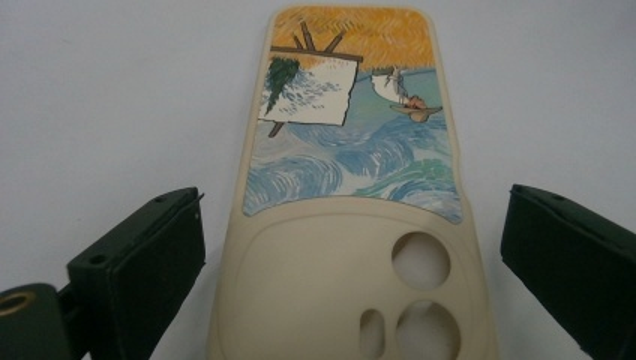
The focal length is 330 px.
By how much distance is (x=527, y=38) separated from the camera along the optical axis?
0.166 m

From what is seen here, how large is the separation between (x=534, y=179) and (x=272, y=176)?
0.102 metres

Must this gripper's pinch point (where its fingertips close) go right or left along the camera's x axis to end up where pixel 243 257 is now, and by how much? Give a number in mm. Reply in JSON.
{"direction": "left", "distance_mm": 34}

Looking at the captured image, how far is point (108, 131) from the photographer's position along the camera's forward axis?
140 millimetres

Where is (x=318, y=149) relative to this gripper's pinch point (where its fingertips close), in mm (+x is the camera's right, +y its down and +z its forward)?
(-10, -18, 6)

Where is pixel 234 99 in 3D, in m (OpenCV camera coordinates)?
(-0.038, -0.036, 0.148)

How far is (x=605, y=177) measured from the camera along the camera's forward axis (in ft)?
0.415

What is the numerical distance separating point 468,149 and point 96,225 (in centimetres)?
14.8

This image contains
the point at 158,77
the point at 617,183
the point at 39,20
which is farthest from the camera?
the point at 39,20

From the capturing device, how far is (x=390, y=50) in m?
0.144

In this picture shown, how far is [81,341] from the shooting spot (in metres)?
0.056

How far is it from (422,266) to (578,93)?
118 millimetres

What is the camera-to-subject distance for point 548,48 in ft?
0.531

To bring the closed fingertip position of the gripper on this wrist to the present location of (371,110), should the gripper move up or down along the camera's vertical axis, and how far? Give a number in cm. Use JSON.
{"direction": "up", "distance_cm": 3.4}

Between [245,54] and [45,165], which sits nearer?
[45,165]

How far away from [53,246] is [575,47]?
0.810ft

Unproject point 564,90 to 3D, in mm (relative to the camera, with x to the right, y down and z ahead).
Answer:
(114, -41, 148)

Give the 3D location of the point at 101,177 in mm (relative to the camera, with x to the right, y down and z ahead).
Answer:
(-87, 0, 129)

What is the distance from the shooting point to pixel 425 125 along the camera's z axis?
0.124 meters

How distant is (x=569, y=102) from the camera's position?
0.145 metres

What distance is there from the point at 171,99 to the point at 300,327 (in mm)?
115

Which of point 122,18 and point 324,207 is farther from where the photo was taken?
point 122,18

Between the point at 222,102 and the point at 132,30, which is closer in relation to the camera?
the point at 222,102

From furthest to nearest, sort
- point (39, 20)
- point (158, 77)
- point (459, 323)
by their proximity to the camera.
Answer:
point (39, 20), point (158, 77), point (459, 323)

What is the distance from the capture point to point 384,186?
0.112 metres

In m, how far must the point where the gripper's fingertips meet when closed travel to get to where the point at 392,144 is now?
0.027

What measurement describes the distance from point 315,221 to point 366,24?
0.102 m
